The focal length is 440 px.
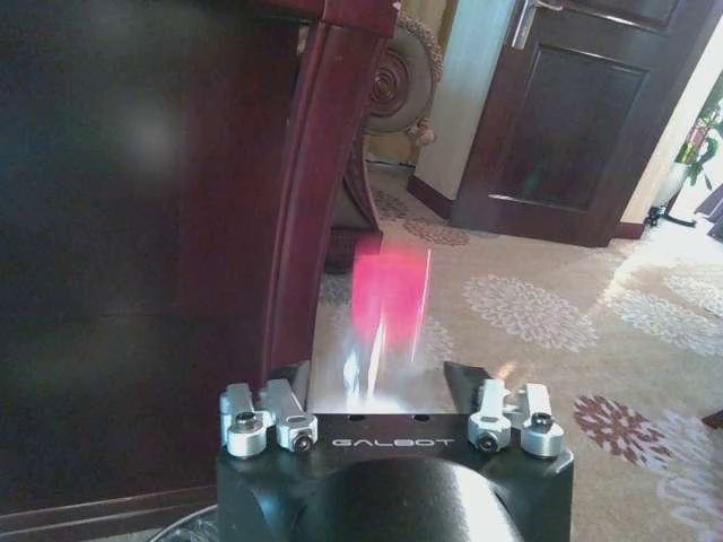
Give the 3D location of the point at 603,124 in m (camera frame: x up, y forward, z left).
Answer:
(0.642, 1.875, -1.055)

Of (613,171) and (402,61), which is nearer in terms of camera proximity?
(402,61)

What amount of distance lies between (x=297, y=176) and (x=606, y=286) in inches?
65.35

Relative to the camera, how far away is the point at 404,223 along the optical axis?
6.280 ft

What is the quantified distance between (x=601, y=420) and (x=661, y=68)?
1.565 metres

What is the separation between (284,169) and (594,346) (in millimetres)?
1204

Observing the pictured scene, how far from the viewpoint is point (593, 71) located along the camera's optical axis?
176.0 centimetres

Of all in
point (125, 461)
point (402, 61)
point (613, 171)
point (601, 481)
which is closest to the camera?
point (125, 461)

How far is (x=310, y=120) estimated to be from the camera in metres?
0.454

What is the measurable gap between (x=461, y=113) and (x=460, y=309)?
1.048 m

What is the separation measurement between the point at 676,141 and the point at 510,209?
3.194ft

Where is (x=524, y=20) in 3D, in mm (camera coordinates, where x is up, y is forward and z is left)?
(951, 1639, -628)

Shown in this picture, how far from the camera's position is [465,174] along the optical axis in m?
1.925

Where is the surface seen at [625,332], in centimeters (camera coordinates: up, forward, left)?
(-19.0, 143.7, -87.8)

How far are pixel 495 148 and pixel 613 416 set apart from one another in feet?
3.939

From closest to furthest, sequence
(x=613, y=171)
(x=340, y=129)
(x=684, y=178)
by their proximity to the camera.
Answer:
(x=340, y=129) → (x=613, y=171) → (x=684, y=178)

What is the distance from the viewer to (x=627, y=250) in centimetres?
222.2

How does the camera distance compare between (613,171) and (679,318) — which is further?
(613,171)

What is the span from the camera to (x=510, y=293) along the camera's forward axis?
153.1 centimetres

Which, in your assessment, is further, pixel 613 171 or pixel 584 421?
pixel 613 171

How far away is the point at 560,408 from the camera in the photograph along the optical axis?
104.1 centimetres

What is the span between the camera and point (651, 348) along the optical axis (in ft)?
4.520

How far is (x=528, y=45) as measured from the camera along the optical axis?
1686mm
